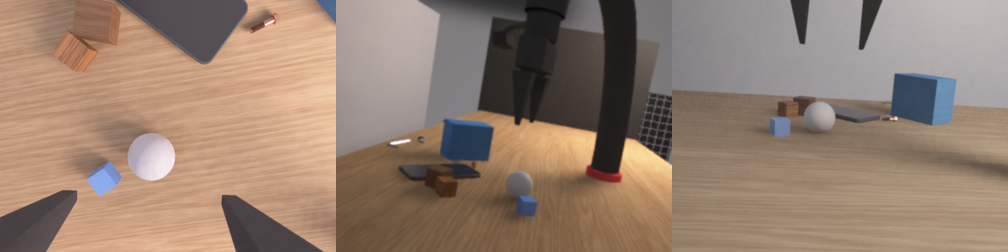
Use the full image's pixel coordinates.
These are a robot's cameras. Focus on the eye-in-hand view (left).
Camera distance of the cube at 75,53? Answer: Approximately 22.6 centimetres
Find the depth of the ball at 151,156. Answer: Approximately 22.2 centimetres
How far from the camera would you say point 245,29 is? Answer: Approximately 24.1 centimetres
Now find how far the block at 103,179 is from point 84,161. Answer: Approximately 4.0 centimetres
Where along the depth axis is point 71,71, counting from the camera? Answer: Approximately 25.6 centimetres
